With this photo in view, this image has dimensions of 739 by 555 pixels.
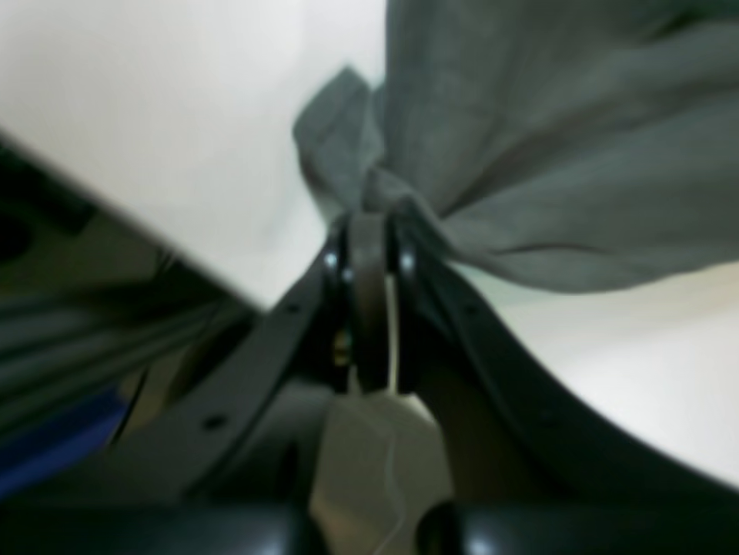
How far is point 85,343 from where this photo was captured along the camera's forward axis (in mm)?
270

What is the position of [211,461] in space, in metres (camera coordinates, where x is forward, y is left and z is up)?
(0.052, 0.019, -0.022)

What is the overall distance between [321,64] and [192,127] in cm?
5.8

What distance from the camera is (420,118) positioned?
15.1 centimetres

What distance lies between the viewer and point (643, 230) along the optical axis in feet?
0.495

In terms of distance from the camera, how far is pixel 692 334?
176mm

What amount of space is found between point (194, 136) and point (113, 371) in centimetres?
20.1

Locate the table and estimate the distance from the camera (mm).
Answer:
[699,386], 177 mm

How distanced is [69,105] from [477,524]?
0.209m

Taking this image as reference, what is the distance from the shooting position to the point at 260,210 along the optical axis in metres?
0.175

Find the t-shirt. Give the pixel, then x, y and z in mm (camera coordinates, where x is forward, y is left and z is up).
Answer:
(584, 154), at (153, -80, 46)

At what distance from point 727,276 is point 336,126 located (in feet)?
0.576

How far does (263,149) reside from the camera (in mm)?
174

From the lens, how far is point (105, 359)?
0.932 feet

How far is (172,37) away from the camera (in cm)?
17.1

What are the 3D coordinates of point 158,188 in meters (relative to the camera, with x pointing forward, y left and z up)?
(0.175, 0.086, 0.036)
